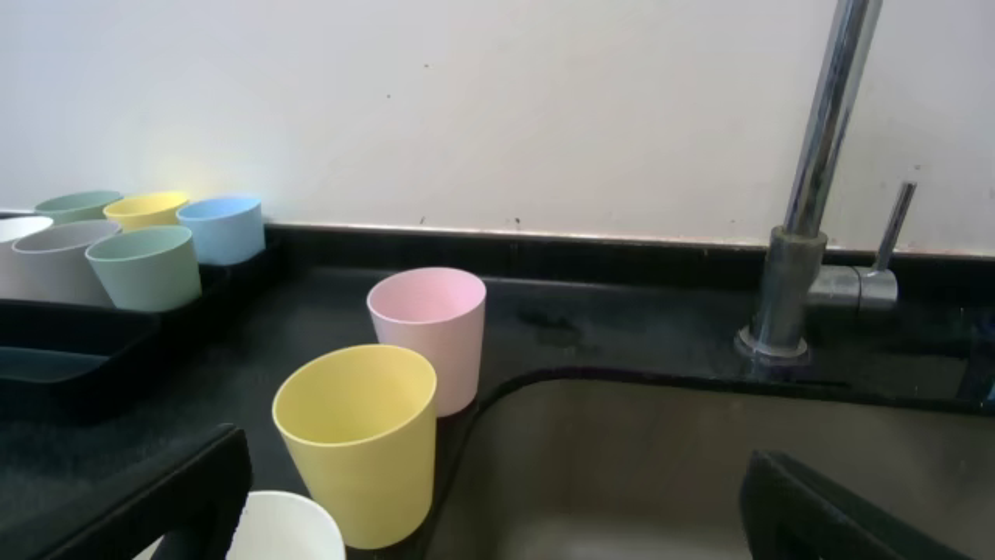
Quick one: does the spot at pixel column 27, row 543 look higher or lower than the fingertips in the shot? lower
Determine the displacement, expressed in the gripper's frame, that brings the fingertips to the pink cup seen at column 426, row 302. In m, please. 0.054 meters to the left / 0.109 meters down / 0.247 meters forward
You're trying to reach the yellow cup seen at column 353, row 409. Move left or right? left
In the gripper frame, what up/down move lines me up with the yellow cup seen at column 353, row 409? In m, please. 0.118 meters down
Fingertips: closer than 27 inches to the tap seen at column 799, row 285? yes
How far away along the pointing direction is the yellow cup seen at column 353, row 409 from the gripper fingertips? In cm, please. 14.4 centimeters
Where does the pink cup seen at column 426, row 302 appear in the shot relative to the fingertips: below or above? above
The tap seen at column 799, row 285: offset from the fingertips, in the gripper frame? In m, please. 0.217 meters to the right / 0.099 meters down / 0.259 meters forward
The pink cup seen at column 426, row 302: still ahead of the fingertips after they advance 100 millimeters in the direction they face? yes
